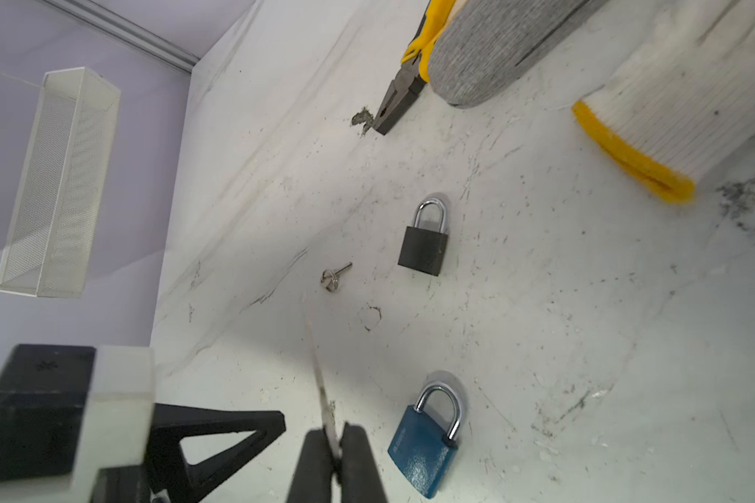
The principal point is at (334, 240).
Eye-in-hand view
<question>Find the glove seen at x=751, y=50 in the camera frame (x right, y down, z forward) and report its coordinates in m.</question>
<answer>[0.174, -0.072, 0.152]</answer>
<question>Relative to the camera, what is the 3D location of the small silver key? Give three values in m along the axes x right, y down, z forward.</question>
<answer>[-0.003, 0.037, 0.338]</answer>
<question>Locate the dark padlock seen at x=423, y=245 in 3D relative to the camera. Output x, y, z in m, where the axes are x right, y down, z forward.</question>
<answer>[0.064, 0.006, 0.257]</answer>
